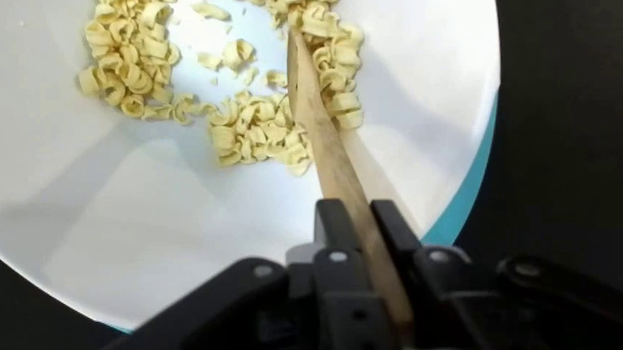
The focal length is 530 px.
depth of point [573, 120]
[cm]
Answer: Around 43.4 cm
depth of point [361, 267]
[cm]
Answer: Around 12.5 cm
depth of point [524, 336]
[cm]
Answer: Around 9.5 cm
